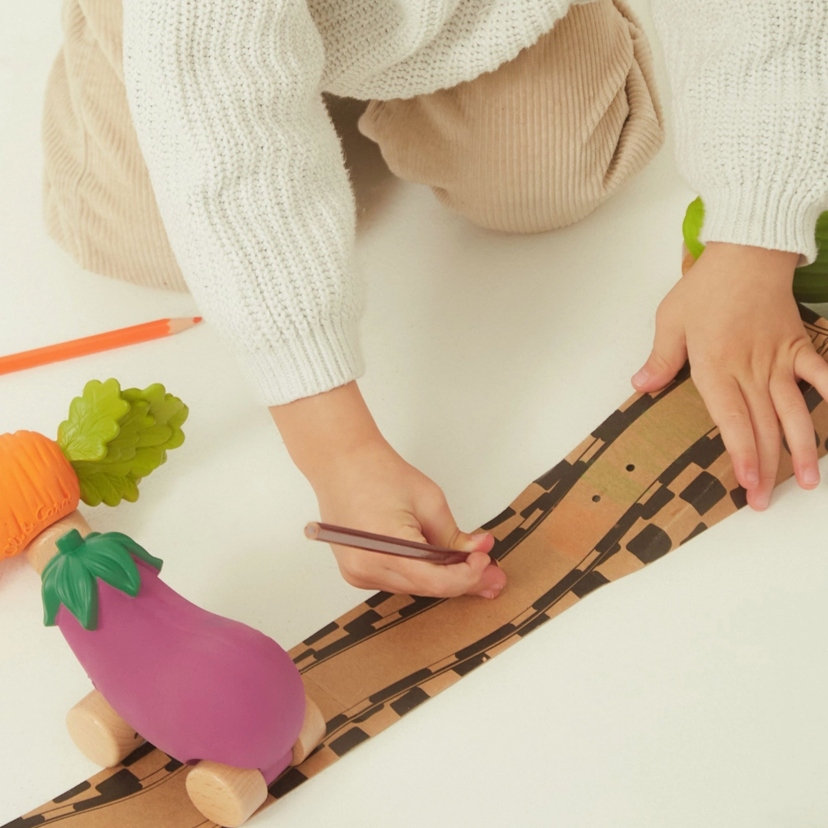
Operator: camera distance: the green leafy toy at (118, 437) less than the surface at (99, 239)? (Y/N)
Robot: Y.
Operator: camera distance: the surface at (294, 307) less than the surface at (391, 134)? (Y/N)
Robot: Y.
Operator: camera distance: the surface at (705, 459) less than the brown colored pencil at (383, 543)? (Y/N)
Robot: N.
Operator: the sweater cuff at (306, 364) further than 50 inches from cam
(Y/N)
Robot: N.
